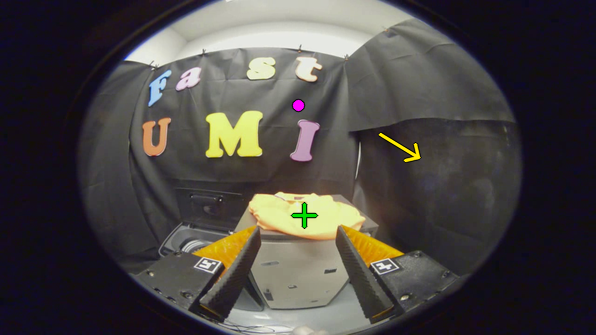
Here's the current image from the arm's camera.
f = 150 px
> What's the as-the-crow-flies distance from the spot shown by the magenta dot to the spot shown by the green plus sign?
Approximately 75.5 cm
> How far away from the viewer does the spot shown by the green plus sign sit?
Approximately 38.6 cm
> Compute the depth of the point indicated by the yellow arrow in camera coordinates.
Approximately 47.5 cm
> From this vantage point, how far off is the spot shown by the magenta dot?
Approximately 85.3 cm
